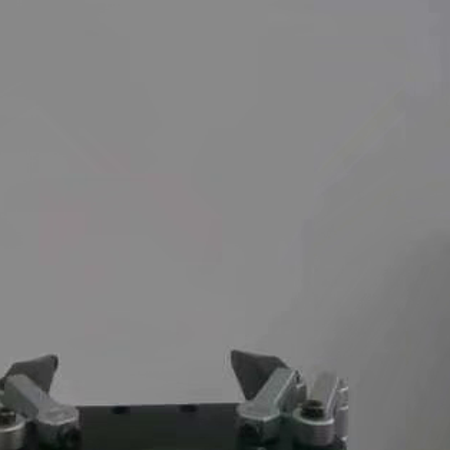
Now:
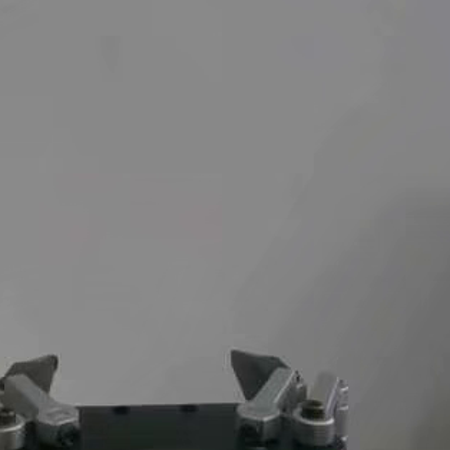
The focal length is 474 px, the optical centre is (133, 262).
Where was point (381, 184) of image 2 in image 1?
[401, 229]
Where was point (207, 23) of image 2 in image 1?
[220, 86]
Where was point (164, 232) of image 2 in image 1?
[188, 285]
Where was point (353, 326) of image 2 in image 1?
[382, 372]
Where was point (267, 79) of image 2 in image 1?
[281, 135]
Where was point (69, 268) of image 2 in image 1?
[97, 323]
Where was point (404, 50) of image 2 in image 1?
[413, 101]
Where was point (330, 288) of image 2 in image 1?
[356, 335]
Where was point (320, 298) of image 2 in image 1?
[347, 345]
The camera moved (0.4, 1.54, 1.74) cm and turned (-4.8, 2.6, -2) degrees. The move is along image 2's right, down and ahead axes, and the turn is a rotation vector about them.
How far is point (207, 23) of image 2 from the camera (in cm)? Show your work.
In image 1: (220, 86)
Lens distortion: small
Corrected for the turn = (220, 86) rotated by (4.8, -2.6, 2) degrees = (208, 44)
Parallax in y = 44 − 23 = 21 px
Pixels from centre = 44 − 262 = -218 px
Depth = (focal length × move down − pixels from centre × move ahead) / parallax = (474 × 1.54 − (-218) × 1.74) / 21 = (729.96 − (-379.32)) / 21 = 1109.28 / 21 = 52.8 cm
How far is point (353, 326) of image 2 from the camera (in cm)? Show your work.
In image 1: (382, 372)
Lens distortion: small
Corrected for the turn = (382, 372) rotated by (4.8, -2.6, 2) degrees = (348, 337)
Parallax in y = 337 − 326 = 11 px
Pixels from centre = 337 − 262 = 75 px
Depth = (focal length × move down − pixels from centre × move ahead) / parallax = (474 × 1.54 − 75 × 1.74) / 11 = (729.96 − 130.5) / 11 = 599.46 / 11 = 54.5 cm
